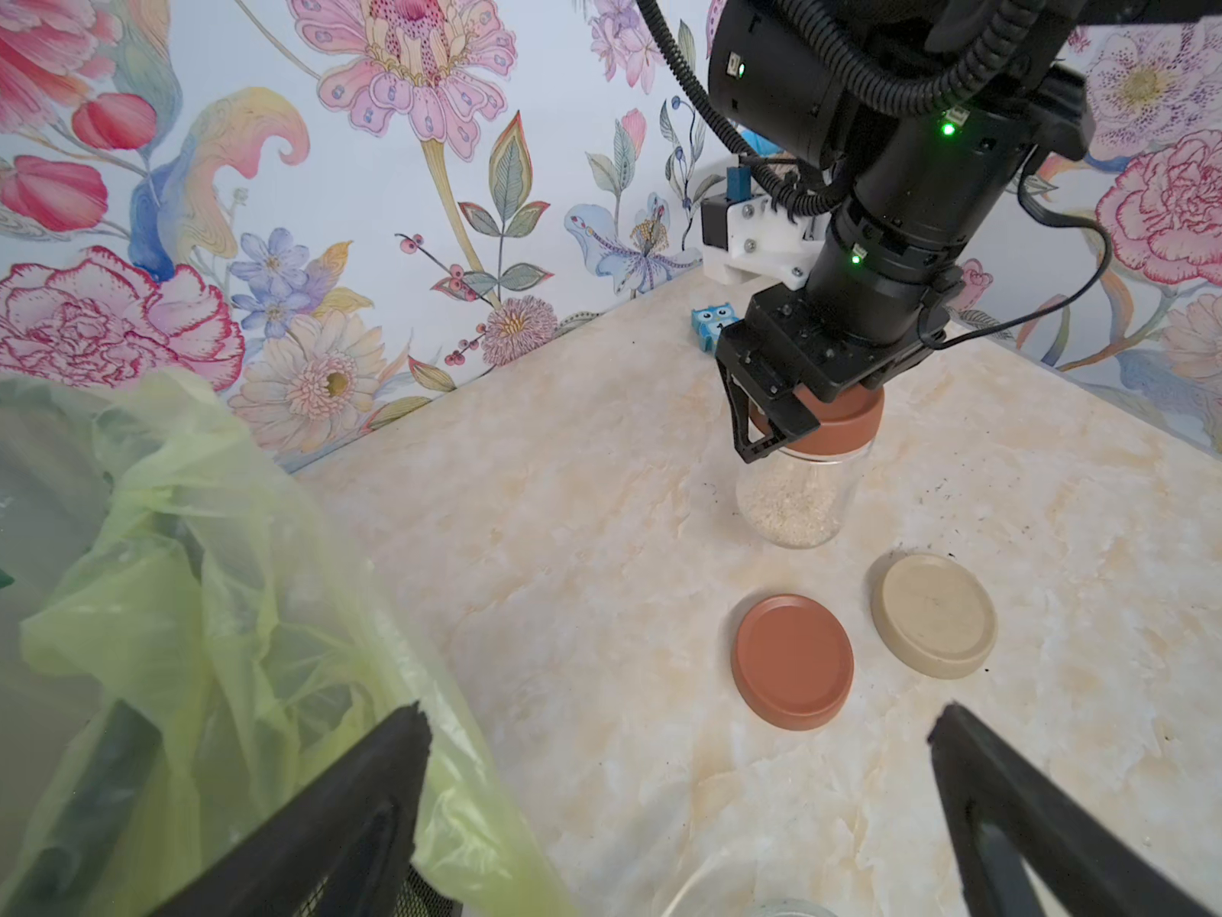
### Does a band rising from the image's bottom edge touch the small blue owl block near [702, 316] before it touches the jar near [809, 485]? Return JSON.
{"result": "no"}

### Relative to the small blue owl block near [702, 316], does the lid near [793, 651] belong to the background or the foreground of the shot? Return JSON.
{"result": "the foreground"}

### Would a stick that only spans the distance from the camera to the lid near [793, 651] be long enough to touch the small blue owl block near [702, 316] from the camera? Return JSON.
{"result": "no"}

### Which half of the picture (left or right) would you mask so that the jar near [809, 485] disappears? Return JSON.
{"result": "right"}

